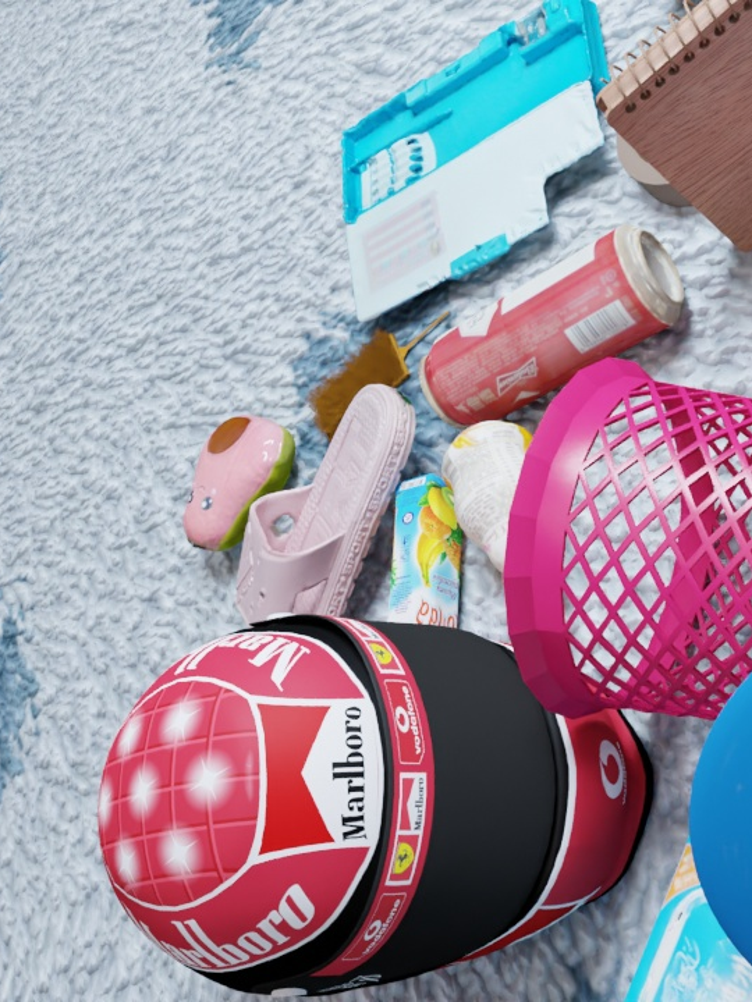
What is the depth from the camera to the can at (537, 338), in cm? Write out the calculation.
Edges: (426, 395), (673, 260)
True span parallel to the image plane ≈ 17.6 cm
Span in pixels = sqrt((673 - 426)^2 + (395 - 260)^2) = 281 px
Focal length ≈ 1280 px
Distance from the camera = focal length * true span / span in pixels = 1280 * 17.6 / 281 = 80.2 cm
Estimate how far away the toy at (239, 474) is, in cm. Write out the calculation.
Edges: (268, 418), (202, 549)
True span parallel to the image plane ≈ 10.9 cm
Span in pixels = sqrt((268 - 202)^2 + (549 - 418)^2) = 147 px
Distance from the camera = focal length * true span / span in pixels = 1280 * 10.9 / 147 = 94.9 cm
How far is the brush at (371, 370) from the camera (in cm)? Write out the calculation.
Edges: (322, 432), (449, 311)
True span parallel to the image plane ≈ 12.7 cm
Span in pixels = sqrt((449 - 322)^2 + (432 - 311)^2) = 175 px
Distance from the camera = focal length * true span / span in pixels = 1280 * 12.7 / 175 = 92.9 cm
